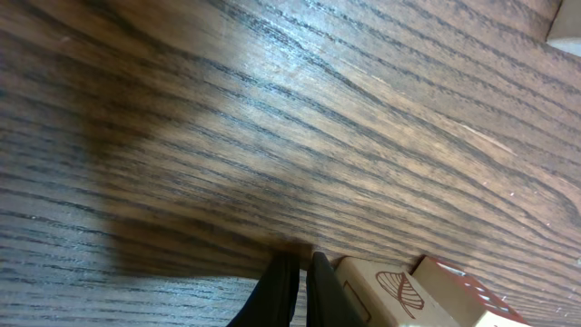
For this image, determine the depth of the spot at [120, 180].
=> Depth: 2.8 inches.
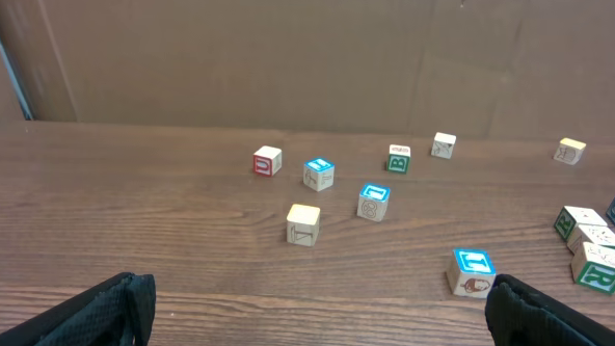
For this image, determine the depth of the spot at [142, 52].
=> Depth: 23.2 inches.
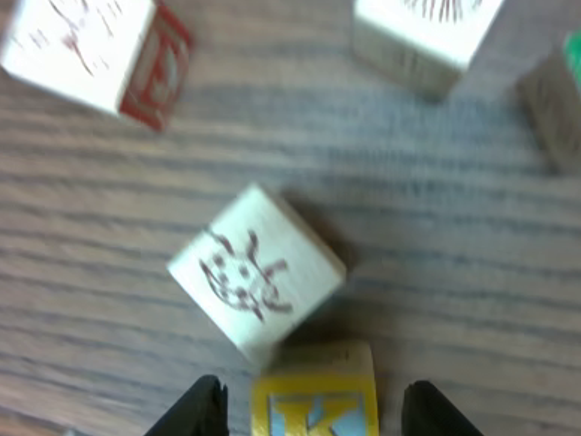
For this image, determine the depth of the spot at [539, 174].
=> Depth: 5.3 inches.
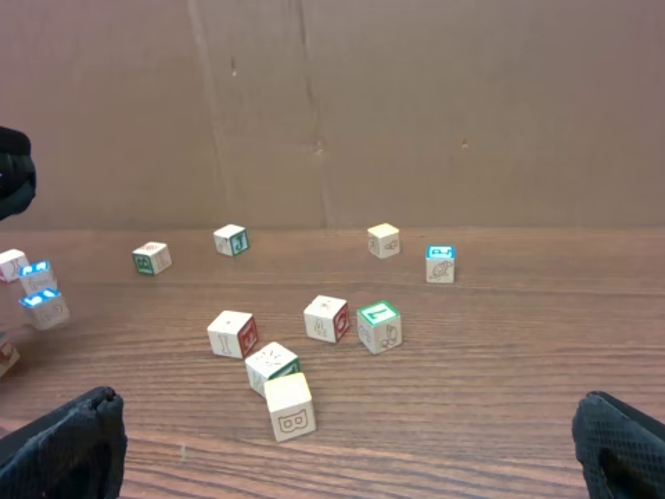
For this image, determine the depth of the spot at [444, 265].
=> Depth: 18.6 inches.
